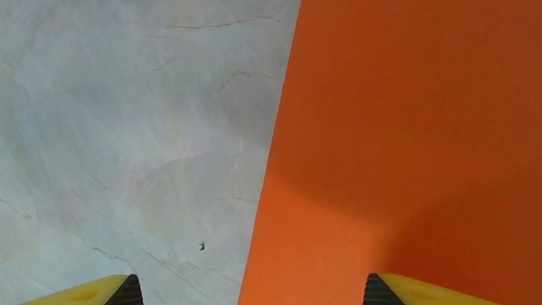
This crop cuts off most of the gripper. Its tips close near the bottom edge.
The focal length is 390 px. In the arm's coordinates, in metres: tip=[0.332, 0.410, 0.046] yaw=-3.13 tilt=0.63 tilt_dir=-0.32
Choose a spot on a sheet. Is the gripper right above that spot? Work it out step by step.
Sheet: at (430, 107)
Where the gripper would land: (310, 241)
Offset right in the image ≈ 0.029 m
Offset up in the image ≈ 0.043 m
Image right, in the arm's axes = (cos(yaw), sin(yaw)) = (cos(-3.13), sin(-3.13)) = (-1.000, -0.012)
Image up, in the arm's axes = (-sin(yaw), cos(yaw)) = (0.012, -1.000)
Move = offset right × image right + offset up × image up = 0.029 × (-1.000, -0.012) + 0.043 × (0.012, -1.000) = (-0.028, -0.043) m
New position = tip + move = (0.332, 0.410) + (-0.028, -0.043) = (0.304, 0.367) m
Length of the move = √((-0.028)² + (-0.043)²) = 0.051 m
Lined up (within 0.02 m)? 0.051 ≥ 0.02, so no
